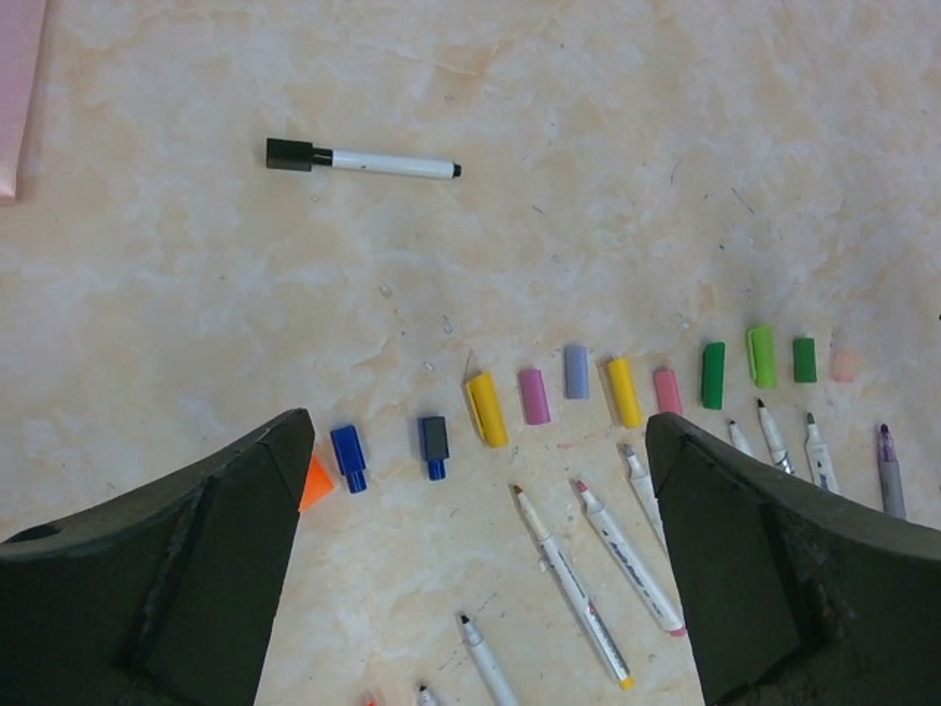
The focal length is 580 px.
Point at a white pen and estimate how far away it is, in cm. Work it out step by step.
Location: (657, 602)
Edge pixels: (576, 481), (680, 636)
Span in pixels = √((680 − 576)² + (636 − 481)²) = 187 px
True span ≈ 11.3 cm
Depth = focal length × true span / span in pixels = 580 × 11.3 / 187 = 35.0 cm
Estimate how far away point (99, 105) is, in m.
0.282
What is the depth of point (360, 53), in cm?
32.3
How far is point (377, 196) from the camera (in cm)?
31.8
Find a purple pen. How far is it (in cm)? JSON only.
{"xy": [890, 481], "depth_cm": 39.5}
